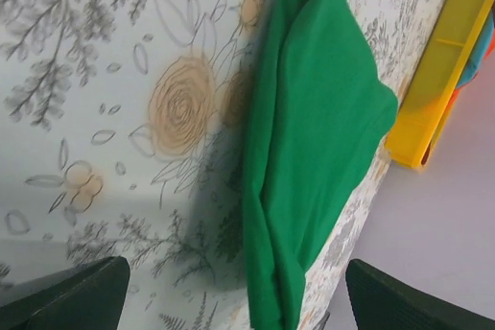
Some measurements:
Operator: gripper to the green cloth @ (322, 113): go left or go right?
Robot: right
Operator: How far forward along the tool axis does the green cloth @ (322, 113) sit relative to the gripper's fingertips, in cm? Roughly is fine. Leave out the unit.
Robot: 11
